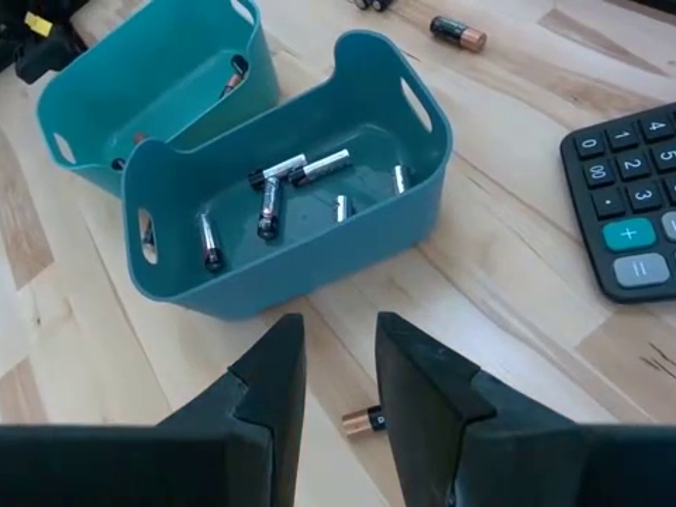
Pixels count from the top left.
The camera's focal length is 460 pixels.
Straight-line range from the fingertips to the black copper-ended battery at column 448, row 28: 0.351 metres.
The lateral and vertical move bringing the gripper in line with the black calculator is 0.192 metres right and 0.017 metres up.
Along the tool axis, the black calculator sits beyond the tool tip by 0.164 metres.
